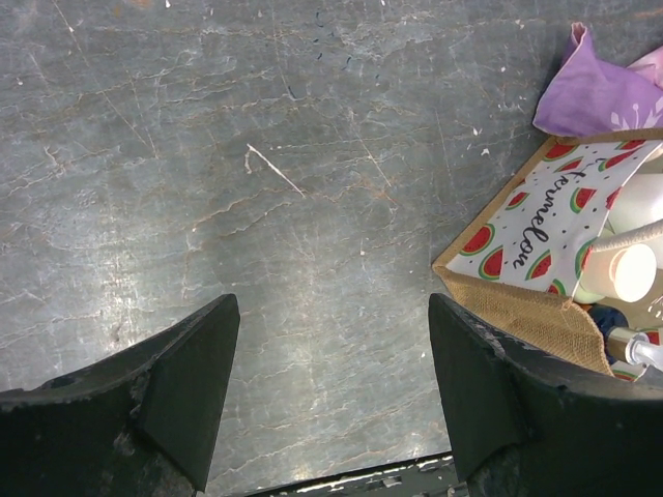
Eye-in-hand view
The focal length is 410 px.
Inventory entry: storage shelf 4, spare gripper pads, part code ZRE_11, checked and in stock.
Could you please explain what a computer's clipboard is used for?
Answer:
It temporarily holds copied or cut content so that it can be pasted elsewhere.
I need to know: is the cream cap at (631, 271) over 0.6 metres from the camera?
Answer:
no
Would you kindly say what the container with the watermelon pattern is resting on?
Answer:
A scuffed grey surface.
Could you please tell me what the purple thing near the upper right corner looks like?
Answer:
It looks like a purple pouch or piece of soft, folded material.
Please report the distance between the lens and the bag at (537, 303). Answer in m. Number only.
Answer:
0.315
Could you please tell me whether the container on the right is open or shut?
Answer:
It is open at the top, with several items visible inside.
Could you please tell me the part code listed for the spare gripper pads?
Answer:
The part code listed for the spare gripper pads is ZRE_11.
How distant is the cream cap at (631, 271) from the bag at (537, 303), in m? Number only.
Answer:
0.077
